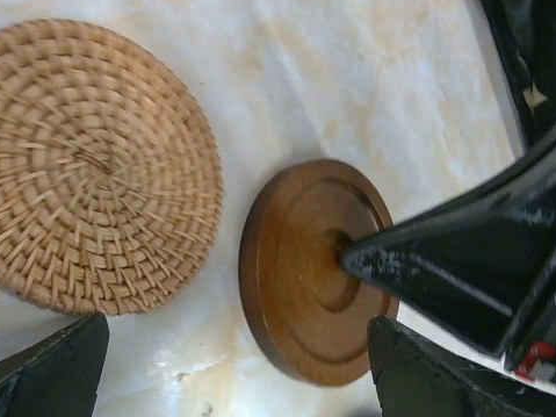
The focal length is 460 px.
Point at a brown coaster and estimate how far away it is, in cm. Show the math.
Pixel: (309, 311)
Edges: (307, 162), (326, 384)
Size in the image = sqrt((326 - 307)^2 + (384 - 162)^2) = 223 px
Physical size: about 10.4 cm
Depth = focal length * physical size / size in the image = 460 * 10.4 / 223 = 21.5 cm
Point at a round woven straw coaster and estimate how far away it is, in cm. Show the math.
Pixel: (77, 160)
Edges: (76, 22), (76, 311)
Size in the image = 311 - 22 = 289 px
Physical size: about 9.6 cm
Depth = focal length * physical size / size in the image = 460 * 9.6 / 289 = 15.3 cm
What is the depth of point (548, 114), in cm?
37.9
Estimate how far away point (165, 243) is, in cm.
16.5
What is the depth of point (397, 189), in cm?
27.2
